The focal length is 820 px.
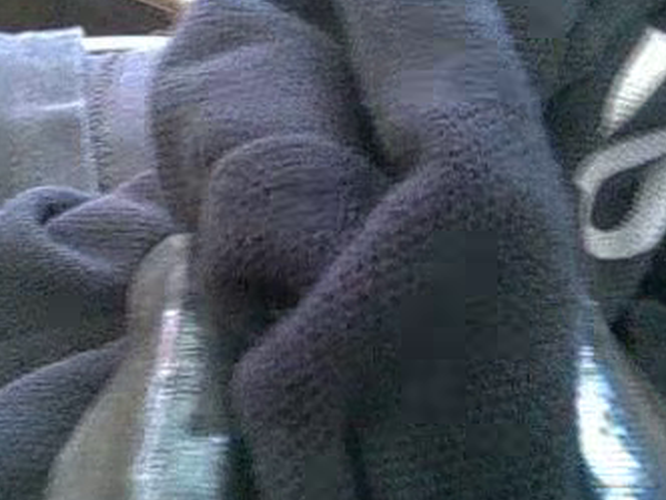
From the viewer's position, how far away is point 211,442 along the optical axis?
0.061m

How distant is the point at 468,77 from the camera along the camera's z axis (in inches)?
2.64

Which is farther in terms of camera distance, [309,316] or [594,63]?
[594,63]

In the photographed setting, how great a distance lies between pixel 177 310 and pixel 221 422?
14 mm

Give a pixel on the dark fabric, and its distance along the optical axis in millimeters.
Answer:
[394, 219], 61 millimeters

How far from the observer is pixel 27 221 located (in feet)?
0.390

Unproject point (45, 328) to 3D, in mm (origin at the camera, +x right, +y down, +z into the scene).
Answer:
(-42, 11, 115)

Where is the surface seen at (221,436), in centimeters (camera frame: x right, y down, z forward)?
(-0.8, 1.4, 6.1)

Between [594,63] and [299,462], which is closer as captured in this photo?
[299,462]

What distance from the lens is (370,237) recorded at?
0.201 feet

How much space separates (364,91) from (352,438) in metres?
0.034

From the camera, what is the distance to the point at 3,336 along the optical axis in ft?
0.382

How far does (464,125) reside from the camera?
64mm

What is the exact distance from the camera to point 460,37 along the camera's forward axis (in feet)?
0.230

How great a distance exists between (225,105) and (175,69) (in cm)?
1.3

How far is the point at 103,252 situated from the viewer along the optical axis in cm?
11.6

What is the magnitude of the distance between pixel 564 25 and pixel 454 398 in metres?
0.050
